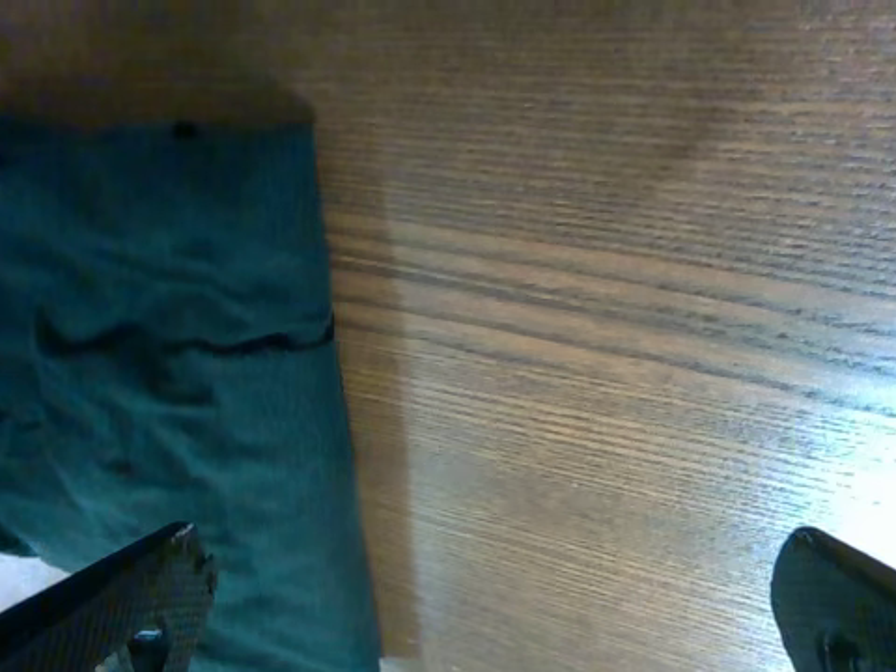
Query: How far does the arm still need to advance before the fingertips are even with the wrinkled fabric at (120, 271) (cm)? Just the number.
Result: 10.8
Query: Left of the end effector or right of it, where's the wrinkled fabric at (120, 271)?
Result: left
